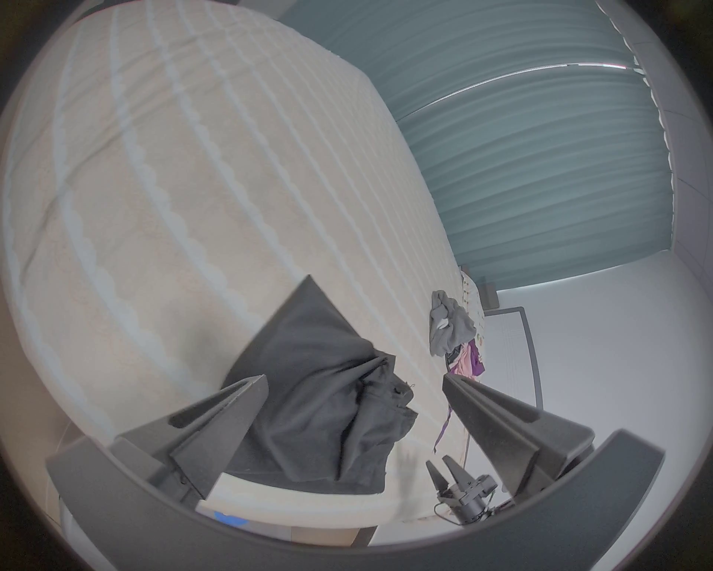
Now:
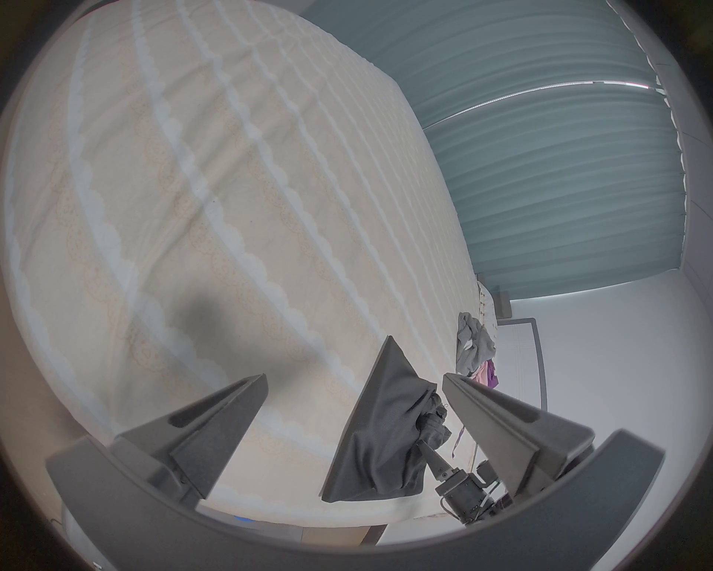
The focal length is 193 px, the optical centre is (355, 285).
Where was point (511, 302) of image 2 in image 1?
[498, 293]
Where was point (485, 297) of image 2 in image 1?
[469, 286]
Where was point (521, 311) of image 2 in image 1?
[509, 301]
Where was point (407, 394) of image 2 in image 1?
[337, 352]
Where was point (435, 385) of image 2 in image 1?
[389, 355]
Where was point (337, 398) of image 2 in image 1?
[217, 324]
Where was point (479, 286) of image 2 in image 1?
[462, 275]
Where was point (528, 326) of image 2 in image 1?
[516, 315]
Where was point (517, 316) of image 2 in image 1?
[504, 306]
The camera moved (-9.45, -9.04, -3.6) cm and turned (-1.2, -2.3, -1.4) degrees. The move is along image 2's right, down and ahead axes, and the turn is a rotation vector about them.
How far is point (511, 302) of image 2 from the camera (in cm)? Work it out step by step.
In image 1: (498, 293)
Lens distortion: too large to triangulate
Depth ≈ 158.4 cm
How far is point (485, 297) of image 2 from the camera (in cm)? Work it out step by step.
In image 1: (469, 286)
Lens distortion: too large to triangulate
Depth ≈ 127.8 cm
